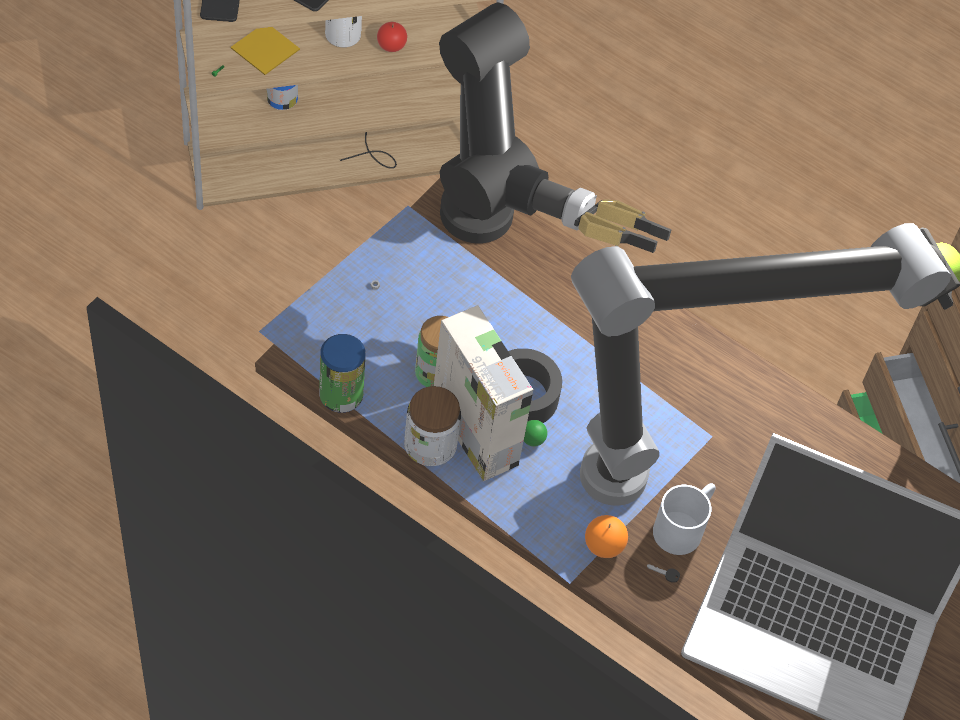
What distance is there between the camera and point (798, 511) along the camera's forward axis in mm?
2819

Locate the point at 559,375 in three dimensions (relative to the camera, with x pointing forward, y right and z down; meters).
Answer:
(2.967, 0.120, 0.023)

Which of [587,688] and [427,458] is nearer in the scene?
[587,688]

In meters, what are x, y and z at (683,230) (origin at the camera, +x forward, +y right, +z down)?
(4.354, 0.449, -0.286)

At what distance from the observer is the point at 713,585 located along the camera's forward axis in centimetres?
283.6

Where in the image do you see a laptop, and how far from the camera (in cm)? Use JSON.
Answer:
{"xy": [828, 587], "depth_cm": 285.0}

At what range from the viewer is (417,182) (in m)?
4.367

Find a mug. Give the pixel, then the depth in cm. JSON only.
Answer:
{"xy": [683, 518], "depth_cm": 290.1}

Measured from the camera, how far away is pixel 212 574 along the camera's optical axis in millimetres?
2830

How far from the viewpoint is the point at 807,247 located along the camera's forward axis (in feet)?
14.293

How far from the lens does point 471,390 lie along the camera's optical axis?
110.29 inches

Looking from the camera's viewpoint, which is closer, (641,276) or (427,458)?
(641,276)

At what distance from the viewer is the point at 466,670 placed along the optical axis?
2.487m

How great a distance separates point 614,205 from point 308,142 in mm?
1655

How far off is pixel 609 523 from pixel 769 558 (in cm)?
24.8

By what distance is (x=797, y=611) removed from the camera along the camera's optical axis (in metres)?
2.823

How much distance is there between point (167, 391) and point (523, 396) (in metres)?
0.532

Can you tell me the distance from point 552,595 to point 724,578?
1032mm

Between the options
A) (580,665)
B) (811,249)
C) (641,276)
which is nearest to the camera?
(580,665)
